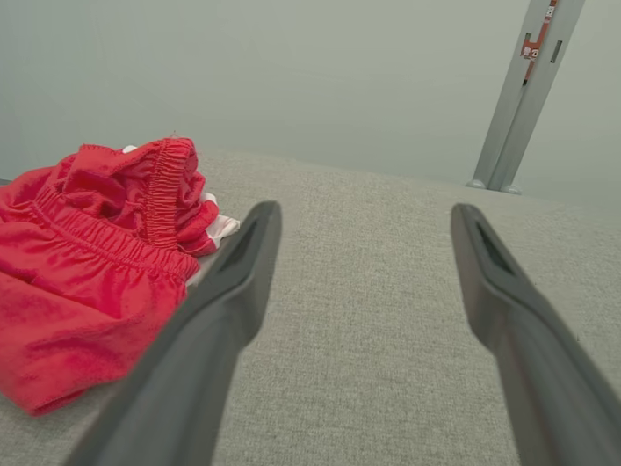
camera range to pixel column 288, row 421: 21.7 centimetres
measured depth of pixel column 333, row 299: 28.1 centimetres
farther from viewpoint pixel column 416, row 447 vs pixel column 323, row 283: pixel column 323, row 283
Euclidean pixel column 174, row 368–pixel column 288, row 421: 16.3 centimetres
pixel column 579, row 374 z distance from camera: 6.2 centimetres
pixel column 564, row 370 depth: 6.3 centimetres
